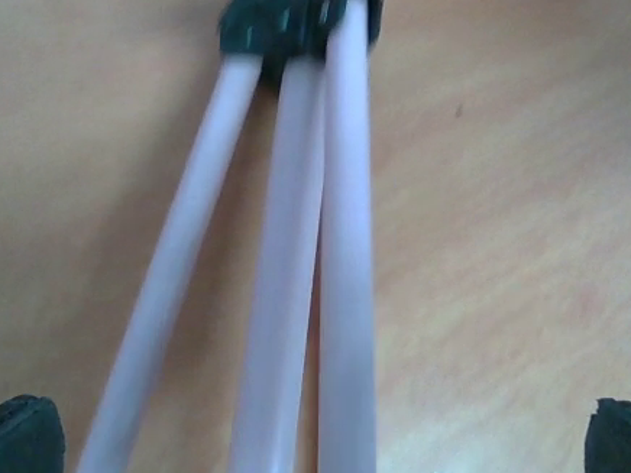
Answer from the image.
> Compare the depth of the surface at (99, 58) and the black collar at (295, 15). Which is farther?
The surface at (99, 58) lies farther out.
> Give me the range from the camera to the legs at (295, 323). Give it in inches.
6.5in.
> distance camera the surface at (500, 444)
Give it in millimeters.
229mm.
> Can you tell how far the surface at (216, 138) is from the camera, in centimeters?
I'd estimate 18.7cm.
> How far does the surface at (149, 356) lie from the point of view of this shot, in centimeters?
The depth is 16.3cm.
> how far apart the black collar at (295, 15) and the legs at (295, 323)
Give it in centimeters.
I get 9.9cm.
